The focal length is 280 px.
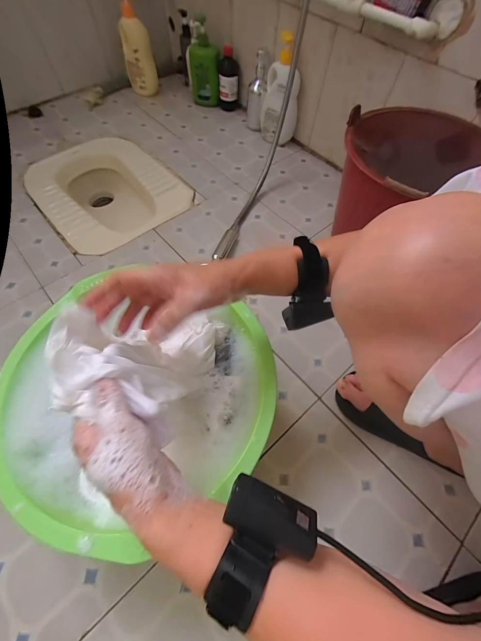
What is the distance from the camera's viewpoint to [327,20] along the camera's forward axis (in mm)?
670

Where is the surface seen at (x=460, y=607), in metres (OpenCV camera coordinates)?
(0.300, 0.390, 0.385)

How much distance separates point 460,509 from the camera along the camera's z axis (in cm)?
46.6

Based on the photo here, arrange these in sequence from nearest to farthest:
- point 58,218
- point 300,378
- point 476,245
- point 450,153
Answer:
point 476,245 < point 300,378 < point 450,153 < point 58,218

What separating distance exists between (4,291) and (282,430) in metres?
0.691

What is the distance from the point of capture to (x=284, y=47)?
75.0cm

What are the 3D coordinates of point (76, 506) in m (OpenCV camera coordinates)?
(-0.196, 0.223, 0.345)

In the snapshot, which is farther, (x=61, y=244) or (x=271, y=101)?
(x=271, y=101)

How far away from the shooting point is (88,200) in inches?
40.15

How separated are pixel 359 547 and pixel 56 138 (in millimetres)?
1359

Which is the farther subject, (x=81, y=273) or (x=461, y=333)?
(x=81, y=273)

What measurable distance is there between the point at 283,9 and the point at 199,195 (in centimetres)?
53.4

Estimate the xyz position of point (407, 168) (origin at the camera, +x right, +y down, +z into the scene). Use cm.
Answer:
(43.1, -39.3, 70.9)

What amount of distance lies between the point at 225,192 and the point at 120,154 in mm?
392

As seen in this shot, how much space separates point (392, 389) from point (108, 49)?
1.437m

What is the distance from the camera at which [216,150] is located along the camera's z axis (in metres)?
0.911

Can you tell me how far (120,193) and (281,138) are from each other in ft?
2.030

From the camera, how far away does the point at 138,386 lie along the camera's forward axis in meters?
0.295

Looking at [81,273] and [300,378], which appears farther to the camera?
[81,273]

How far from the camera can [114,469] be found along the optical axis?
8.94 inches

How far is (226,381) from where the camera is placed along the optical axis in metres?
0.425

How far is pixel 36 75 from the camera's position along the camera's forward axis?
96.8cm

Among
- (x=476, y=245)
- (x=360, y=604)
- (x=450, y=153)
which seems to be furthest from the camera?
(x=450, y=153)
